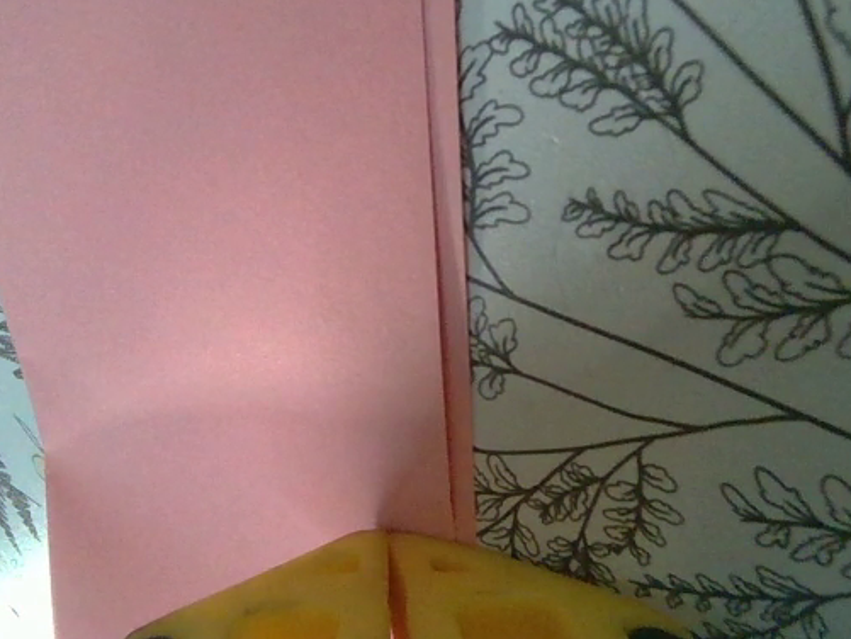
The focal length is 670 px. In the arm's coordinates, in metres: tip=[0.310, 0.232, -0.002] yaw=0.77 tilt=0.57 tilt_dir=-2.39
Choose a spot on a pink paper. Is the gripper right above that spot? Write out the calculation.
Pink paper: at (180, 85)
Spot straight below the gripper: (404, 558)
Error right in the picture ≈ -0.029 m
Error up in the picture ≈ 0.063 m
Picture right, in the arm's axes = (cos(yaw), sin(yaw)) = (cos(0.77), sin(0.77)) = (0.718, 0.696)
Picture up, in the arm's axes = (-sin(yaw), cos(yaw)) = (-0.696, 0.718)
Move = error right × picture right + error up × picture up = -0.029 × (0.718, 0.696) + 0.063 × (-0.696, 0.718) = (-0.065, 0.025) m
Goal = tip + move = (0.310, 0.232) + (-0.065, 0.025) = (0.245, 0.257) m
Distance to move = √((-0.065)² + 0.025²) = 0.070 m
Lined up (within 0.02 m)? 0.070 ≥ 0.02, so no
